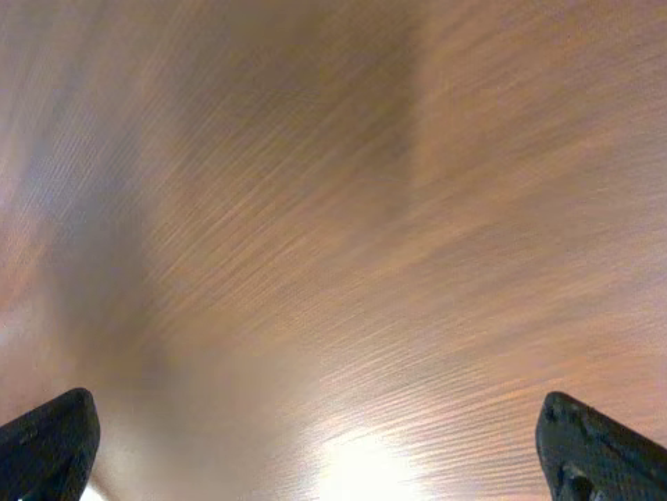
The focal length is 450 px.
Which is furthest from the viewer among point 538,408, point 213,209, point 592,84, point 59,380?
point 59,380

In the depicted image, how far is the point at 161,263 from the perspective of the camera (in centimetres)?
25.4

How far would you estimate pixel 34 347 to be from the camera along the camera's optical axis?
35.0 cm

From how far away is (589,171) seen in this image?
0.151 metres

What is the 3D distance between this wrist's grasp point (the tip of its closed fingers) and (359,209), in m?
0.110

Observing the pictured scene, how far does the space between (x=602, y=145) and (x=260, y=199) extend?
0.137 metres

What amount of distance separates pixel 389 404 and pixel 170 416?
0.535 ft

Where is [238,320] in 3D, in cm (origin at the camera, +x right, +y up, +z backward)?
(-5.1, -3.8, -24.1)

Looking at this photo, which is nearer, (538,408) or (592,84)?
(592,84)

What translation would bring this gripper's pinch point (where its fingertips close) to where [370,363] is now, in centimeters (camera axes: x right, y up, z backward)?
(2.1, -1.9, -11.8)

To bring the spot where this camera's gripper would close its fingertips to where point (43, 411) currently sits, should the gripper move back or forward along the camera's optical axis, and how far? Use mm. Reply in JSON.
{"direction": "back", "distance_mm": 17}

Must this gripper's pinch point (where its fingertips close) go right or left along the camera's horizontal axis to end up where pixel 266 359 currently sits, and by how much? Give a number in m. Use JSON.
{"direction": "left", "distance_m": 0.032}

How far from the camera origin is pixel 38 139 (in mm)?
269

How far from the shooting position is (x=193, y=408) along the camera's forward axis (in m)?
0.282

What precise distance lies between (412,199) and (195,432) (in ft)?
0.701

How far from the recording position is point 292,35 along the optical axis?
0.179m

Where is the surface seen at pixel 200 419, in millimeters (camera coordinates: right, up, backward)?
(-85, -107, -283)

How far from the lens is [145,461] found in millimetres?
329

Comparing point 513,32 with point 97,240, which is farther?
point 97,240

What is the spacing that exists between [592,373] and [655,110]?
0.093 metres

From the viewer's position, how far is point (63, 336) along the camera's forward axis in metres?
0.326

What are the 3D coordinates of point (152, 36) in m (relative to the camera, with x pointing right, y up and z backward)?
(-0.086, 0.101, -0.208)

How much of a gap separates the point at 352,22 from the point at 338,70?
0.017 meters

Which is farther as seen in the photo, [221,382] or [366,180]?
[221,382]

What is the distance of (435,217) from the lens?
0.178 metres

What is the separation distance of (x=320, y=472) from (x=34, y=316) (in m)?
0.249

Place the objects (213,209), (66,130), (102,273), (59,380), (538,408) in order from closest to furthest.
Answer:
(538,408), (213,209), (66,130), (102,273), (59,380)
